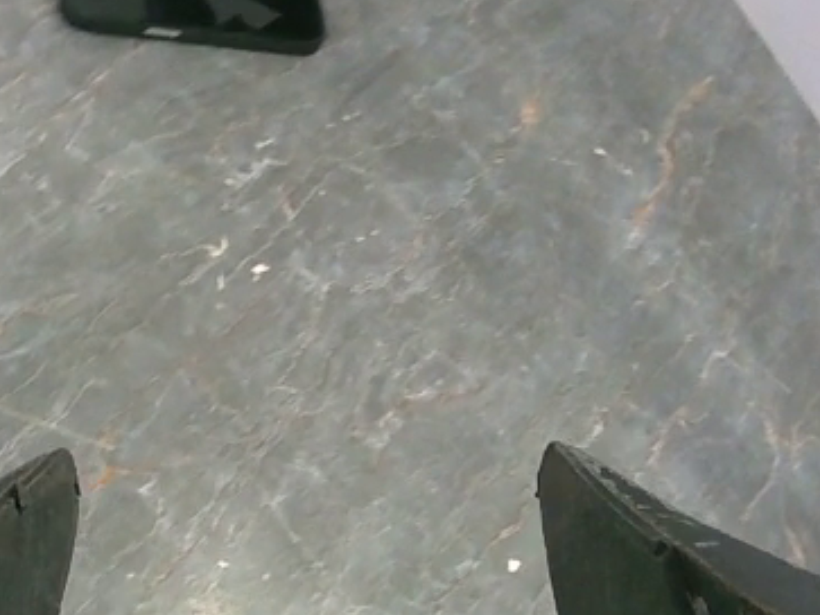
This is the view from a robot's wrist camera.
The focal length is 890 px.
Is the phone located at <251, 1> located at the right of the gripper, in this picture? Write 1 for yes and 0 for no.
0
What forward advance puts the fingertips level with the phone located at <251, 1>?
~0.397 m
